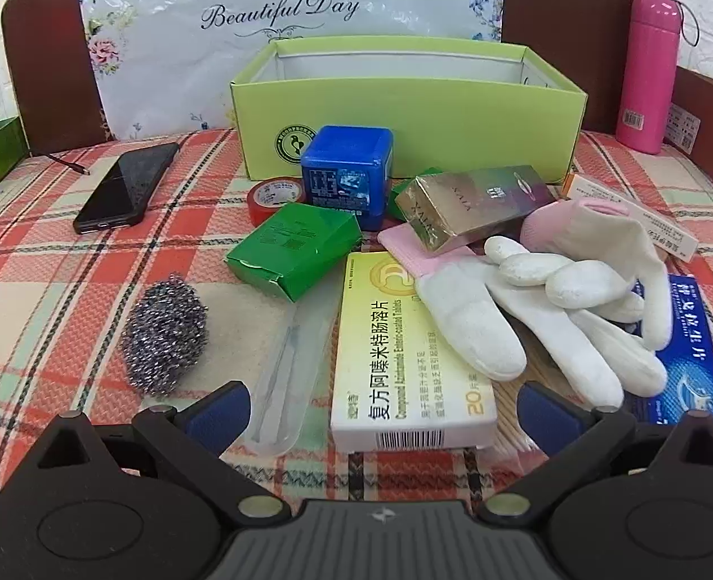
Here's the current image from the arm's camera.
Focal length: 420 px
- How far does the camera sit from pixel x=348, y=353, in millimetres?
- 187 millimetres
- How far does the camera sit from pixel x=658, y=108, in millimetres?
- 358 millimetres
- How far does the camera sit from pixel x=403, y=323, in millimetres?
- 199 millimetres
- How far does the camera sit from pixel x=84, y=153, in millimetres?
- 434 millimetres
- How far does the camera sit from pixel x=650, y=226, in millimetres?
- 246 millimetres
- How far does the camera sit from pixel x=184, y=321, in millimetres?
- 198 millimetres
